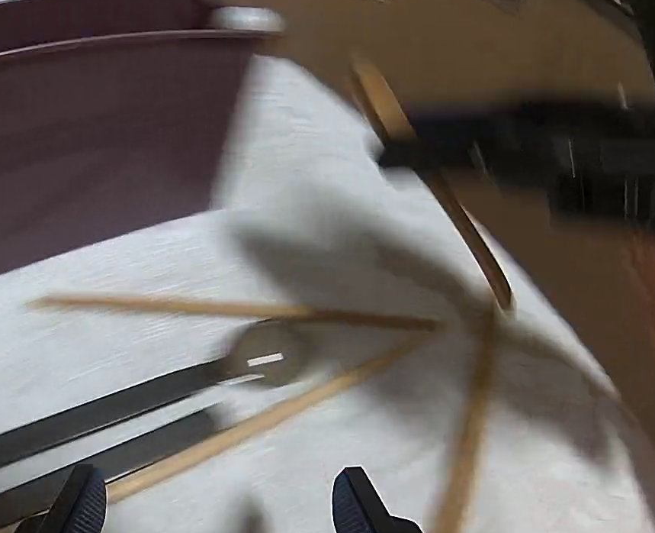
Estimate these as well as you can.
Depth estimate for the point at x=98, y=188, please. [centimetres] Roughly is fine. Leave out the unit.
19
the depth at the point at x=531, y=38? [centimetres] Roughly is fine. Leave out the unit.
74
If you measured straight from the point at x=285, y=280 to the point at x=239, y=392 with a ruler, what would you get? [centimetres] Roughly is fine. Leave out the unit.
7
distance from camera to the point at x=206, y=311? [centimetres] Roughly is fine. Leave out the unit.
20
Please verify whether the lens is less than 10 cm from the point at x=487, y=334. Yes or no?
no
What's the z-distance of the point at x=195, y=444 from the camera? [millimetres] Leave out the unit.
158
